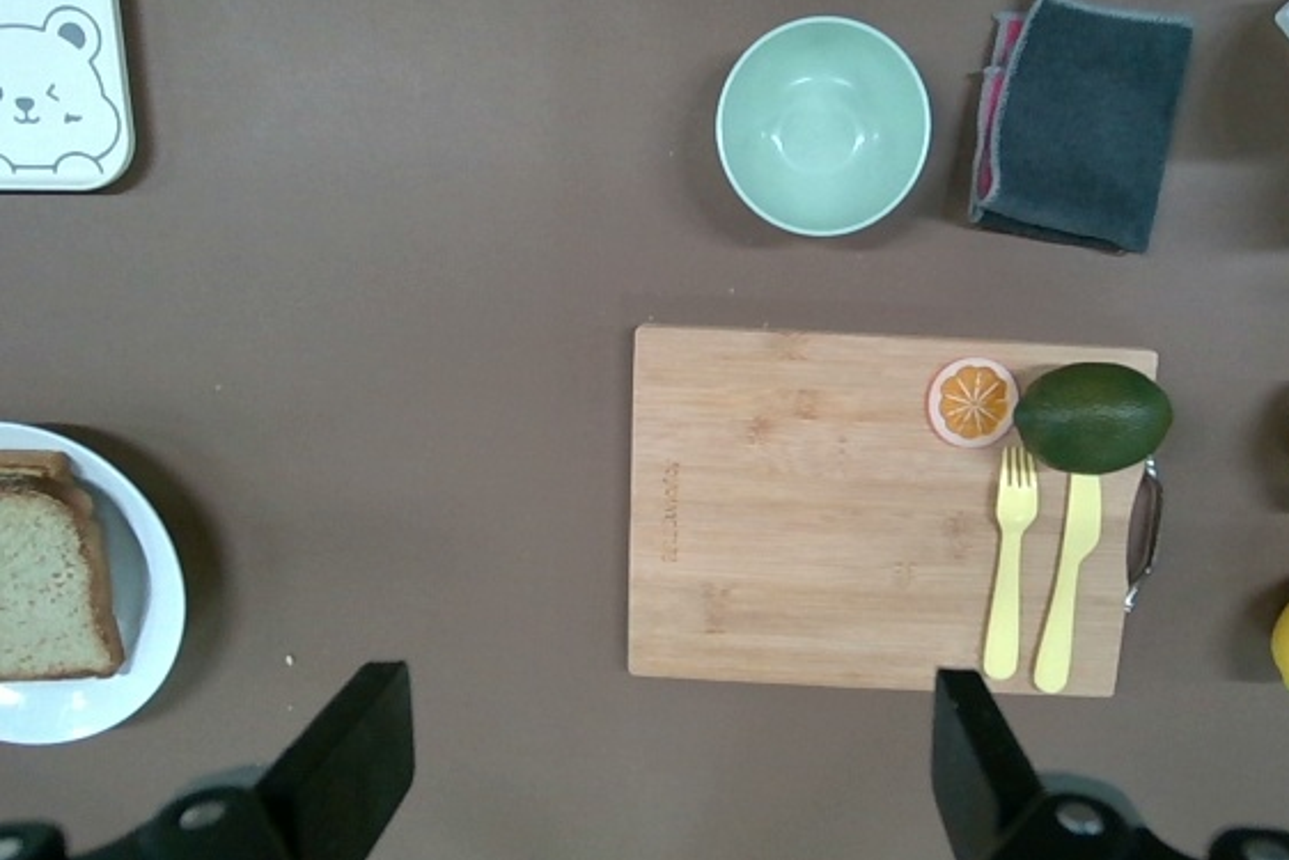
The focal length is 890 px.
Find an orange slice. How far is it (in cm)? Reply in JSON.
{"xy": [971, 395], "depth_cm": 55.6}
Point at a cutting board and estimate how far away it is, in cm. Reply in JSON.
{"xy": [813, 546], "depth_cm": 57.9}
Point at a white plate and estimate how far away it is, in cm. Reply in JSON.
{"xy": [49, 712], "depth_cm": 61.3}
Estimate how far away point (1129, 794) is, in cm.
61.9
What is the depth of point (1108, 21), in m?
0.52
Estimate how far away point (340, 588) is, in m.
0.61
